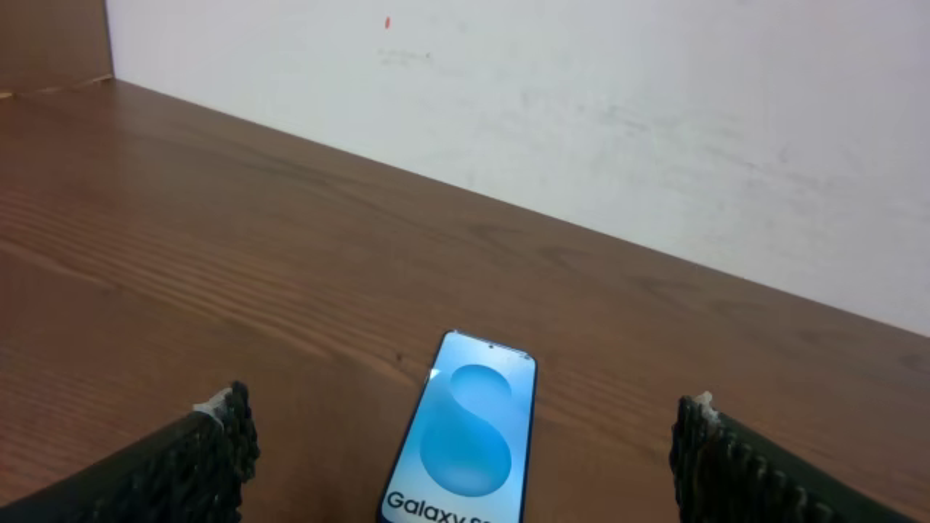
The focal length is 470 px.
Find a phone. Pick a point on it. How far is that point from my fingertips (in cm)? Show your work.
Where the fingertips would meet: pixel (464, 429), depth ≈ 9.5 cm
Phone: pixel (457, 481), depth ≈ 25.9 cm
Ahead = object depth - fingertip depth = 25.9 - 9.5 = 16.4 cm
Right of the fingertips ≈ -0.6 cm
Down from the fingertips ≈ 8.7 cm
Total distance = sqrt(ahead^2 + right^2 + down^2) = sqrt(16.4^2 + (-0.6)^2 + 8.7^2) = 18.6 cm
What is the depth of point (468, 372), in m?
0.33
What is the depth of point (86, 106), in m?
0.54
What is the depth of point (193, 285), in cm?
34.2
